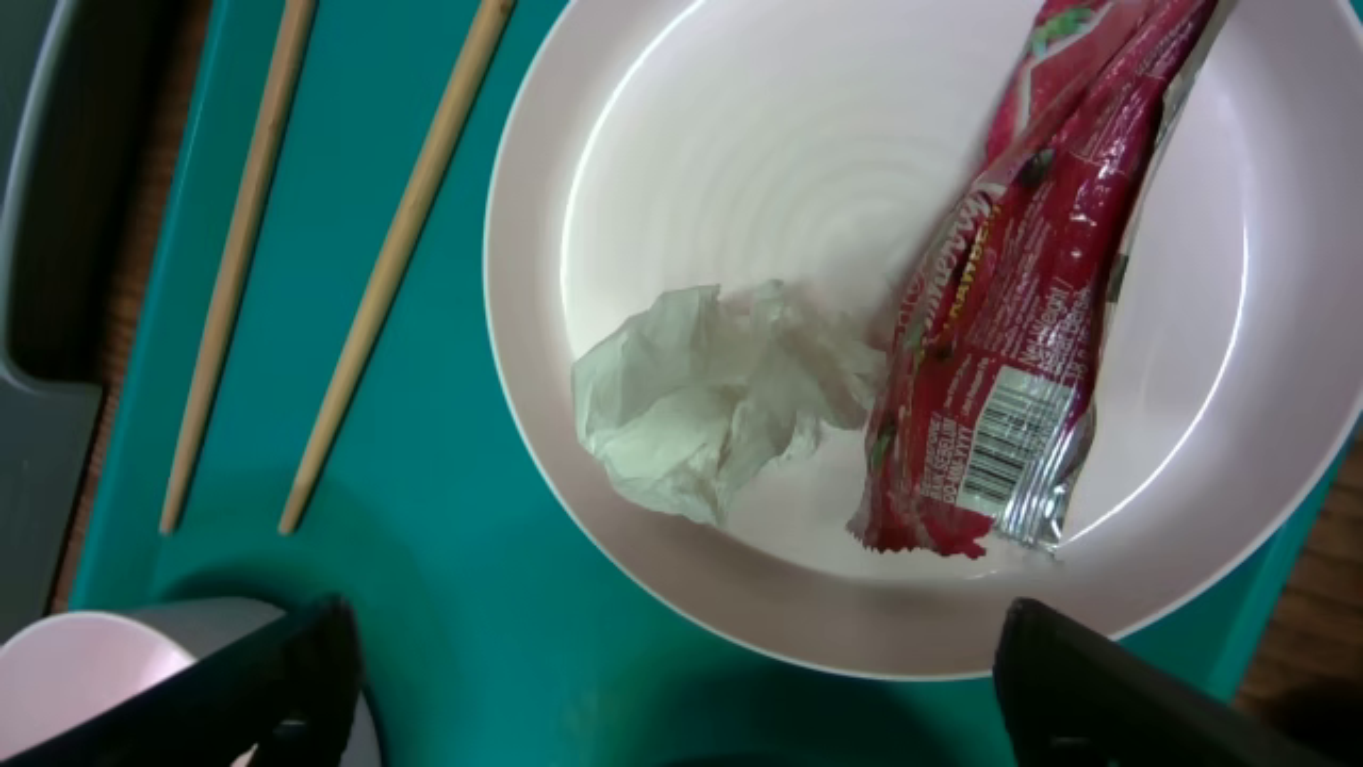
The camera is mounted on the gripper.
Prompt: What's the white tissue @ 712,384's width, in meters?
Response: Something like 0.058 meters.

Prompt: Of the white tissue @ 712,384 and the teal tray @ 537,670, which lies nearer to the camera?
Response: It's the white tissue.

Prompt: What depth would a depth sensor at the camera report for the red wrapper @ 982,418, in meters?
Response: Maybe 0.148 meters.

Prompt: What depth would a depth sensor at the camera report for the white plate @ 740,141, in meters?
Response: Somewhere near 0.173 meters.

